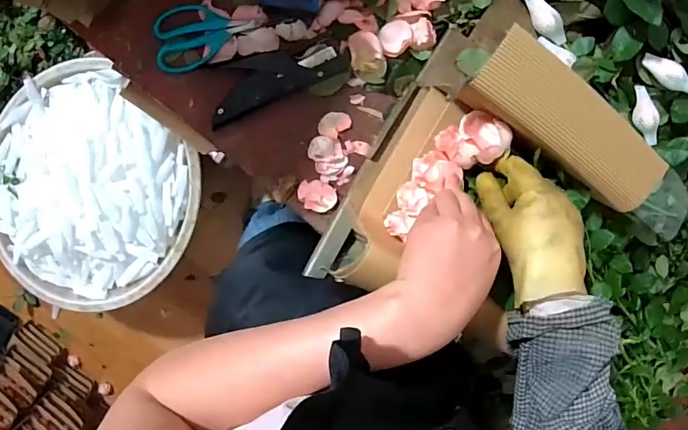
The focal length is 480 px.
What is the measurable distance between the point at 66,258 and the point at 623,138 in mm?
1085

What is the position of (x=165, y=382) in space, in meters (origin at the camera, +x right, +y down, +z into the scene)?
(-0.137, 0.119, 0.324)

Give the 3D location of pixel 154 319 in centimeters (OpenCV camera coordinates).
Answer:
(-62.4, 31.2, 144.0)

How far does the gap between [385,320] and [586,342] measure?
0.166 metres

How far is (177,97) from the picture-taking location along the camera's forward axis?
1.656 ft

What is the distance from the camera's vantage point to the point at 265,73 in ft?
1.641

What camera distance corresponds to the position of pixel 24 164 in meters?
0.901

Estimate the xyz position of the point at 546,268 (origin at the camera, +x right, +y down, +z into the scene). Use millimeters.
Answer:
(159, 39, 350)

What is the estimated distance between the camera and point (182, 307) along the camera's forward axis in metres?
1.479

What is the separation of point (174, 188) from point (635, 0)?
2.928ft

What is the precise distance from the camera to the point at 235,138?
0.528 m

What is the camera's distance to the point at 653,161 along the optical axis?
0.380 metres

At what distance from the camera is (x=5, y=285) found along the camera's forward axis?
4.265ft

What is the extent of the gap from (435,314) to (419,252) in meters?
0.049

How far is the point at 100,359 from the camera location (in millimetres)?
1434

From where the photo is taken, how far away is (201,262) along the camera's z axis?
146.1cm
